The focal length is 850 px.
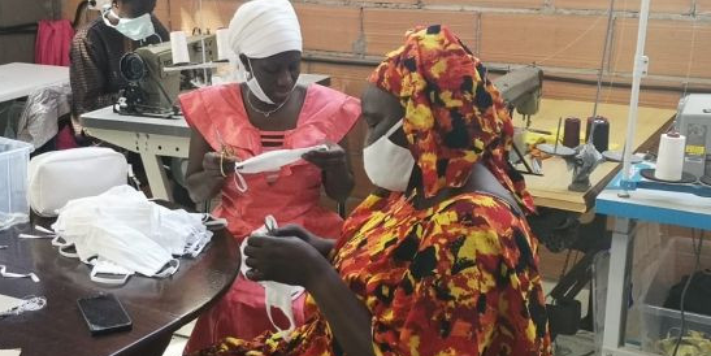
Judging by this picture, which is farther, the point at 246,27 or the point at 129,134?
the point at 129,134

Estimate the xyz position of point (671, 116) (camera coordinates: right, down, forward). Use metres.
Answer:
(1.15, -0.23, 3.18)

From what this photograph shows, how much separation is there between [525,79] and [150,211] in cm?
132

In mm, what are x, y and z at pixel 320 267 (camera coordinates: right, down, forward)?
(-63, 160, 1528)

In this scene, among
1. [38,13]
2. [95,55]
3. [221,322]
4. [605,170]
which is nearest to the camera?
[221,322]

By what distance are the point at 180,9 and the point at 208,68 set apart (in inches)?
46.6

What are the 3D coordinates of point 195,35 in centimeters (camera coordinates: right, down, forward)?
(-65, -58, 343)

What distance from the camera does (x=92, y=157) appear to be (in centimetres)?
208

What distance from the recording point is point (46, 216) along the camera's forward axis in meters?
2.04

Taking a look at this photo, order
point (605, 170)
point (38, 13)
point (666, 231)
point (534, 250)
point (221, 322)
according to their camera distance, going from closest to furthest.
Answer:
point (534, 250) < point (221, 322) < point (605, 170) < point (666, 231) < point (38, 13)

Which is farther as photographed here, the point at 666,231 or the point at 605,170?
the point at 666,231

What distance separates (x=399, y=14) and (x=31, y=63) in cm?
230

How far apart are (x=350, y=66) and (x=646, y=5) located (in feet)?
6.37

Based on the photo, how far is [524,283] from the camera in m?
1.37

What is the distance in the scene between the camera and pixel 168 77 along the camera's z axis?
3.13m

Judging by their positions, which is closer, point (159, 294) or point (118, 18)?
point (159, 294)

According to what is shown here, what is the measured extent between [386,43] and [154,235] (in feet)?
7.20

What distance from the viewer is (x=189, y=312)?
5.22 feet

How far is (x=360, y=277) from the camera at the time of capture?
5.09 ft

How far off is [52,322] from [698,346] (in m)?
1.86

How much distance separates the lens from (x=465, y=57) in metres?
1.47

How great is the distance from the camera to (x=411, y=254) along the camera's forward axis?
1474mm

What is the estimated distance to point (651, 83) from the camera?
3.36m
